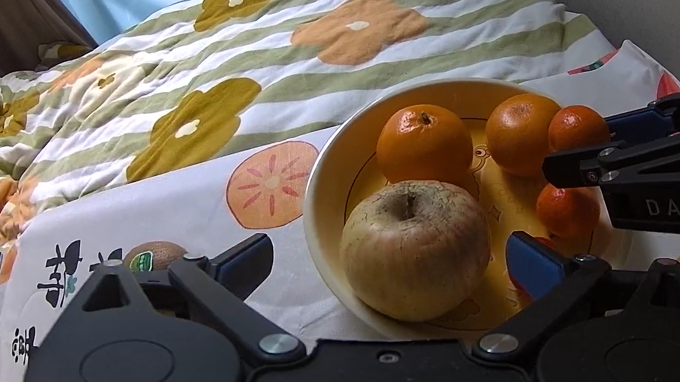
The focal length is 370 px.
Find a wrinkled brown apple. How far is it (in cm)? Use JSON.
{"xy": [416, 241], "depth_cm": 15.3}
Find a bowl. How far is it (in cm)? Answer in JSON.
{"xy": [346, 174], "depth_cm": 25.1}
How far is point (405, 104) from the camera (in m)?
0.274
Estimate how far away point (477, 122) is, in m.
0.281
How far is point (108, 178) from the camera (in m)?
0.575
